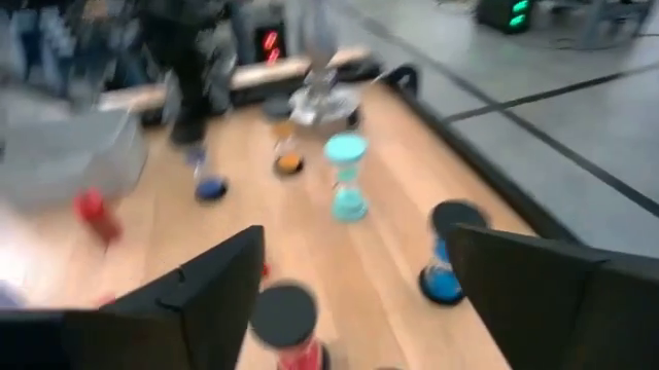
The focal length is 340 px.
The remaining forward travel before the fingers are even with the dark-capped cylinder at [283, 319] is 7.7 cm.
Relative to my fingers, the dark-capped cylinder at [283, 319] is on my left.
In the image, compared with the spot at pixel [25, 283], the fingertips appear higher.
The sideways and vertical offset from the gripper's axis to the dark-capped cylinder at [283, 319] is 4.0 cm left and 10.3 cm down.
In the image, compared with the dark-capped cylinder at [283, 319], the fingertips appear higher.
